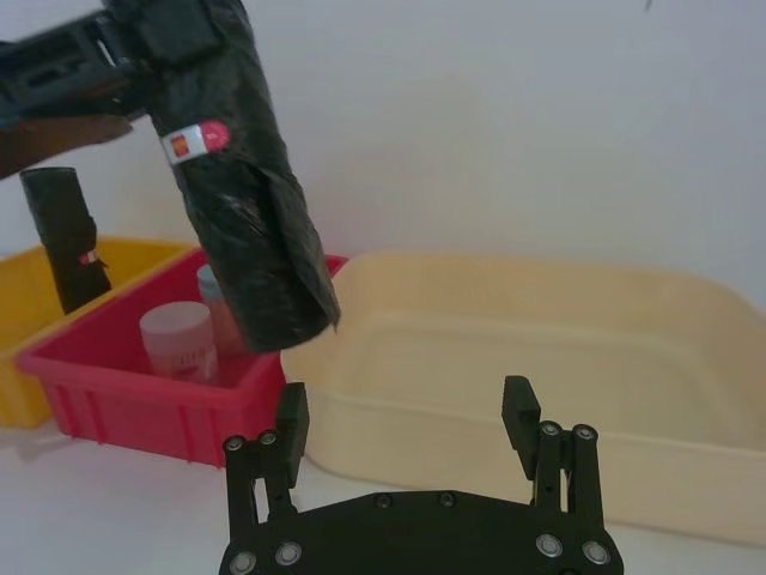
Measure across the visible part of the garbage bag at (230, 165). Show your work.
Real size ≈ 10.5 cm
Opposite edges: (196, 58), (289, 347)
Size in pixels = √((289 − 196)² + (347 − 58)²) = 304 px
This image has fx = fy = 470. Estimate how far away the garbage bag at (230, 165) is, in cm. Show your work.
Distance = focal length × real size / size in pixels = 470 × 10.5 / 304 = 16.2 cm
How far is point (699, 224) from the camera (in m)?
0.471
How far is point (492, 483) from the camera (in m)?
0.273
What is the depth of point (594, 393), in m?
0.404
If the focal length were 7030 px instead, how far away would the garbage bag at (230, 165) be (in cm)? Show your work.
Distance = focal length × real size / size in pixels = 7030 × 10.5 / 304 = 242.8 cm
